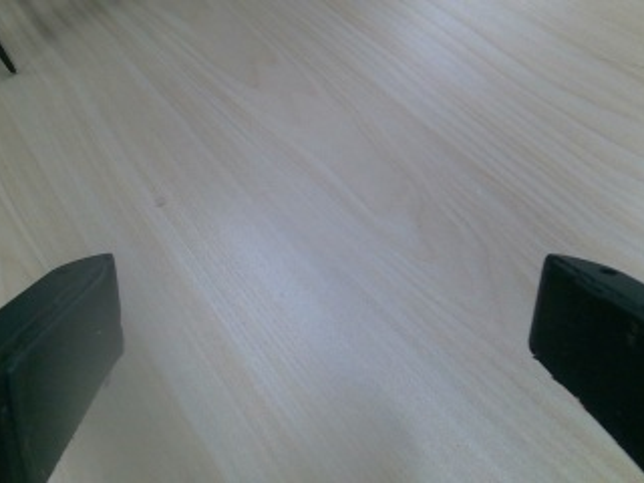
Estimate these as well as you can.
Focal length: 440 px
From the camera's viewpoint, is point (55, 85) closer in than point (486, 437)? Format: JSON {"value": false}
Can you tell how far point (512, 407) is from the camera, in inches? No need to be exact. Format: JSON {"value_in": 7}
Can you tell how far point (214, 399) is from the camera, in inches? No need to be exact. Format: JSON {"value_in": 7}
